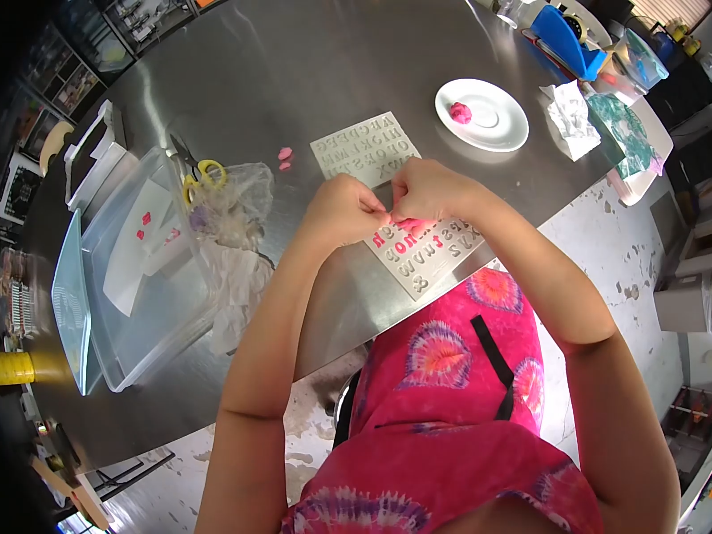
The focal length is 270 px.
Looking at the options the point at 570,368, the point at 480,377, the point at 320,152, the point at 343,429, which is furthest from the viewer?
the point at 343,429

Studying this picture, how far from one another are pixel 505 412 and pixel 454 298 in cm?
25.9

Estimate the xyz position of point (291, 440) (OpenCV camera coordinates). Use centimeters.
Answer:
(-31.4, 77.8, 103.6)

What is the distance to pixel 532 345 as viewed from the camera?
0.411 meters

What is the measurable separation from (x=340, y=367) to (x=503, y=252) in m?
0.954

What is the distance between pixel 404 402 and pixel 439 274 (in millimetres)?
177

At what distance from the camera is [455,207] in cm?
23.3

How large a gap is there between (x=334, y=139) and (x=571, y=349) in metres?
0.392

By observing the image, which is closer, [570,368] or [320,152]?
[570,368]

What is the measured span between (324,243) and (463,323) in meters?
0.343

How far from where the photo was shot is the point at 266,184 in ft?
1.116

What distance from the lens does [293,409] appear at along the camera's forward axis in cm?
104.0

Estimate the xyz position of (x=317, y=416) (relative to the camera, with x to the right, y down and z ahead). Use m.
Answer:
(-0.181, 0.636, 1.038)

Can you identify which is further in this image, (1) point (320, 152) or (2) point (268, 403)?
(1) point (320, 152)

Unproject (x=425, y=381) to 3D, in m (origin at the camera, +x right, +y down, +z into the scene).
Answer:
(0.100, 0.170, 0.370)

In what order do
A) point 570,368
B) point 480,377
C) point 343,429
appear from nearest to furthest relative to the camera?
point 570,368
point 480,377
point 343,429

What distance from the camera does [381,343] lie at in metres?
0.456

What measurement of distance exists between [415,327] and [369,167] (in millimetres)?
265

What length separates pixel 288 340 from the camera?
0.263 m

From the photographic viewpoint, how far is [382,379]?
0.404 meters

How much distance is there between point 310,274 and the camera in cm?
26.3

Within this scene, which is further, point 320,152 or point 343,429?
point 343,429

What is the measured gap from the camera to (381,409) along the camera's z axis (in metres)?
0.346
